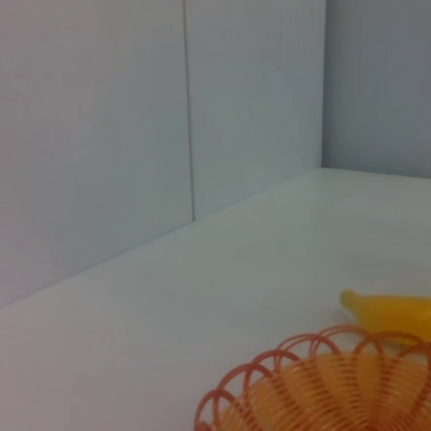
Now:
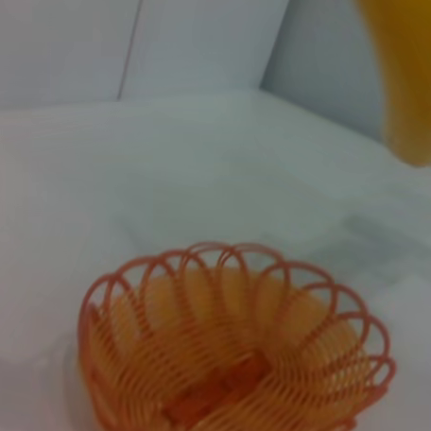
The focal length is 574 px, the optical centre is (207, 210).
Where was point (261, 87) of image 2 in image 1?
[322, 165]
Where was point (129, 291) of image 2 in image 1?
[234, 402]
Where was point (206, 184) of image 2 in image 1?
[289, 277]
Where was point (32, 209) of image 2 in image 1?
[141, 347]
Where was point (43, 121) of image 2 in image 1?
[134, 263]
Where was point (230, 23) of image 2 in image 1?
[272, 122]
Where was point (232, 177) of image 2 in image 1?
[312, 262]
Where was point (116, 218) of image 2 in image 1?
[214, 334]
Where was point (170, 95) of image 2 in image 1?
[238, 202]
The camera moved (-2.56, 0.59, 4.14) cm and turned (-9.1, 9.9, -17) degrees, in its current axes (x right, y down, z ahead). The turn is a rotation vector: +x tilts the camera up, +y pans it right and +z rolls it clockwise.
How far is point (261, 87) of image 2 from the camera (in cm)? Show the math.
Same point in image 1: (322, 165)
Lens distortion: small
Corrected for the turn = (322, 165) rotated by (9.1, -9.9, 17) degrees = (245, 96)
Shift in x = 245 - 261 = -16 px
Pixels from centre = 245 - 207 = 38 px
Depth = (focal length · move right - pixels from centre · move ahead) / shift = (574 · (-2.56) - 38 · 4.14) / (-16) = (-1469.44 - 157.32) / (-16) = -1626.76 / (-16) = 101.7 cm
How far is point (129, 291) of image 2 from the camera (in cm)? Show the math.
Same point in image 1: (234, 402)
Lens distortion: small
Corrected for the turn = (234, 402) rotated by (9.1, -9.9, 17) degrees = (94, 293)
Shift in x = 94 - 129 = -35 px
Pixels from centre = 94 - 207 = -113 px
Depth = (focal length · move right - pixels from centre · move ahead) / shift = (574 · (-2.56) - (-113) · 4.14) / (-35) = (-1469.44 - (-467.82)) / (-35) = -1001.62 / (-35) = 28.6 cm
